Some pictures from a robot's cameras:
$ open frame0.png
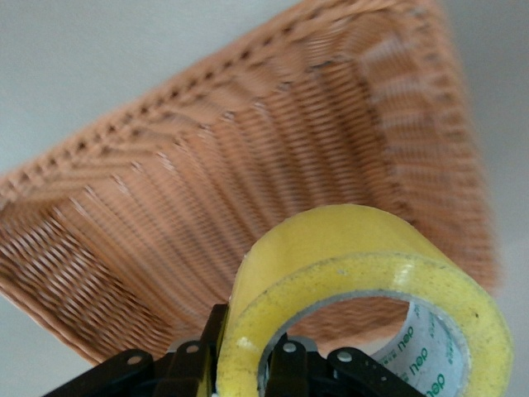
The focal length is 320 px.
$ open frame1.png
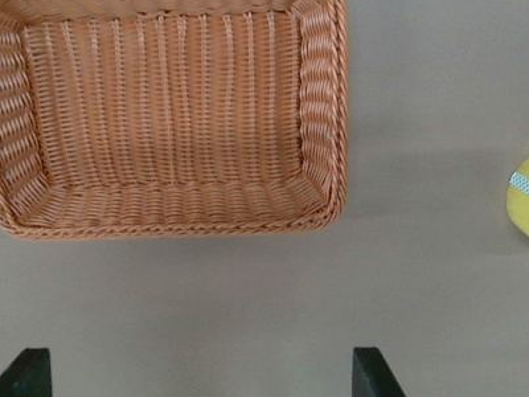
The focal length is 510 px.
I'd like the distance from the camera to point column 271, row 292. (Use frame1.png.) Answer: About 59.7 cm.
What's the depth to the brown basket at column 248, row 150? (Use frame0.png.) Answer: About 24.5 cm.
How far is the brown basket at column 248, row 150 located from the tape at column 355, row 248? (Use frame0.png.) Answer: About 15.6 cm.
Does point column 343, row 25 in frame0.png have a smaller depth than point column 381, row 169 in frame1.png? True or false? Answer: True.
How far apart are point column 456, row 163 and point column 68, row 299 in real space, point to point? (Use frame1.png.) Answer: About 46.0 cm.
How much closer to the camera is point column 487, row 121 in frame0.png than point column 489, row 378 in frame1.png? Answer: 41.8 cm.
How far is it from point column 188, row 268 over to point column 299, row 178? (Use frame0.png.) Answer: About 14.0 cm.
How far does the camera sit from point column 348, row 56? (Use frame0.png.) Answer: About 20.5 cm.
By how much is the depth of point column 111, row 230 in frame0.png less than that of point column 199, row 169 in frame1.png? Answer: 25.2 cm.
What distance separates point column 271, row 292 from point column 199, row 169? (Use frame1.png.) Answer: About 16.8 cm.
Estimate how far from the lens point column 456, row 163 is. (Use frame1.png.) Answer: About 55.8 cm.
